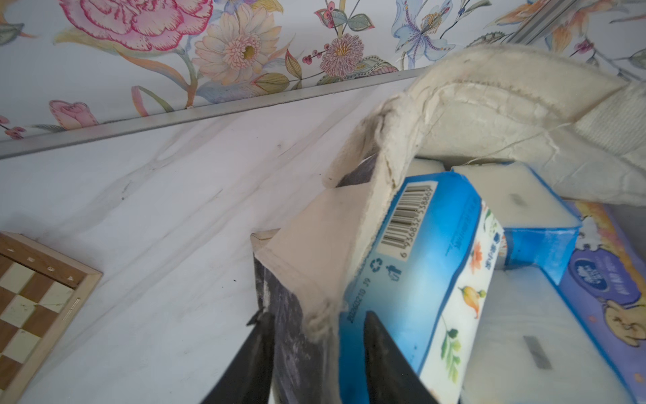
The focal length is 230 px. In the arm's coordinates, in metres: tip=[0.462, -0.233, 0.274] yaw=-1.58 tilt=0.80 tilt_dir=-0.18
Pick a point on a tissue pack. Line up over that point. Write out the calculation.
Tissue pack: at (541, 226)
Going straight down, the gripper lands at: (320, 325)
Offset right in the picture ≈ 0.155 m
Offset up in the picture ≈ 0.048 m
Picture right, in the arm's axes = (cos(yaw), sin(yaw)) = (cos(-1.58), sin(-1.58)) = (-0.009, -1.000)
Picture up, in the arm's axes = (-sin(yaw), cos(yaw)) = (1.000, -0.009)
Move = offset right × picture right + offset up × picture up = 0.155 × (-0.009, -1.000) + 0.048 × (1.000, -0.009) = (0.047, -0.155) m
Target = tip + move = (0.462, -0.233) + (0.047, -0.155) = (0.509, -0.388) m
Length of the move = √(0.047² + (-0.155)²) = 0.162 m
Lined up already (within 0.02 m)? 0.162 ≥ 0.02, so no
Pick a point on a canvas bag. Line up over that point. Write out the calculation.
Canvas bag: at (503, 103)
Going straight down, the gripper lands at: (320, 325)
Offset right in the picture ≈ 0.127 m
Offset up in the picture ≈ 0.123 m
Picture right, in the arm's axes = (cos(yaw), sin(yaw)) = (cos(-1.58), sin(-1.58)) = (-0.009, -1.000)
Picture up, in the arm's axes = (-sin(yaw), cos(yaw)) = (1.000, -0.009)
Move = offset right × picture right + offset up × picture up = 0.127 × (-0.009, -1.000) + 0.123 × (1.000, -0.009) = (0.122, -0.128) m
Target = tip + move = (0.462, -0.233) + (0.122, -0.128) = (0.584, -0.361) m
Length of the move = √(0.122² + (-0.128)²) = 0.177 m
Lined up already (within 0.02 m)? 0.177 ≥ 0.02, so no
